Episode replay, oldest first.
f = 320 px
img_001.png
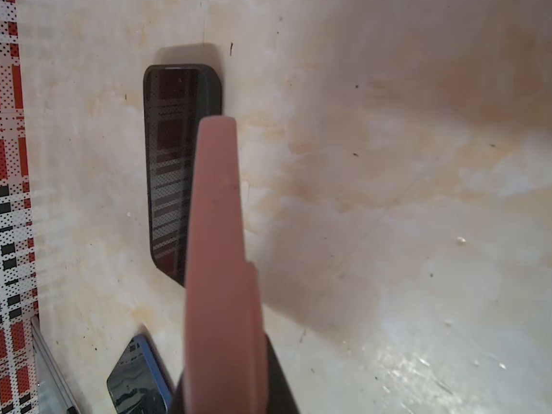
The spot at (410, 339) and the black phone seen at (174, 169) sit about 161 mm from each other.
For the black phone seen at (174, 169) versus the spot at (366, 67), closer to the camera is the spot at (366, 67).
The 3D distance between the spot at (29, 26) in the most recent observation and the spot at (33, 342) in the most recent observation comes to 608 mm.
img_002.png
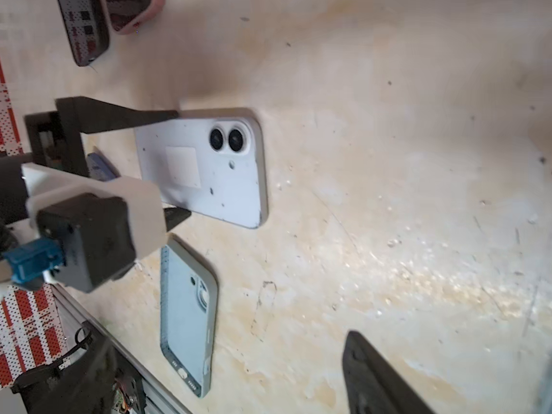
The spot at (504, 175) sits 137 mm from the camera.
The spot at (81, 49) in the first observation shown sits 290 mm from the camera.
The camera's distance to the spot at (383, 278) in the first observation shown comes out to 158 mm.
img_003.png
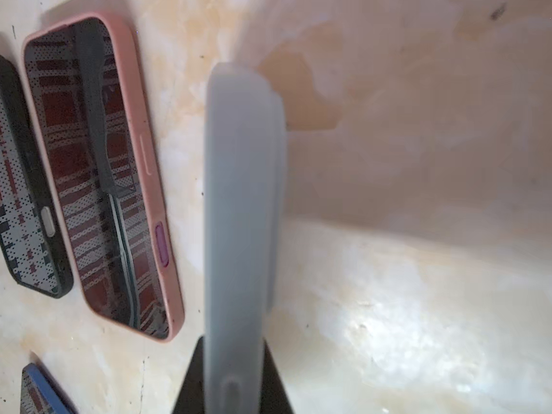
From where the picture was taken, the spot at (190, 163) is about 133 mm away.
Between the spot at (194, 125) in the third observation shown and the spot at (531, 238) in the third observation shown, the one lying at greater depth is the spot at (194, 125) in the third observation shown.
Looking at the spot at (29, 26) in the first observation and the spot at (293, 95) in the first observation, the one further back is the spot at (29, 26) in the first observation.
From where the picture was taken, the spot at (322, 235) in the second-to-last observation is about 196 mm away.
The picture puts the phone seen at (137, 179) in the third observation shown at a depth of 136 mm.
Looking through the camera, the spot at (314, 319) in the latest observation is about 132 mm away.
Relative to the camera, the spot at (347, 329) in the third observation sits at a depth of 128 mm.
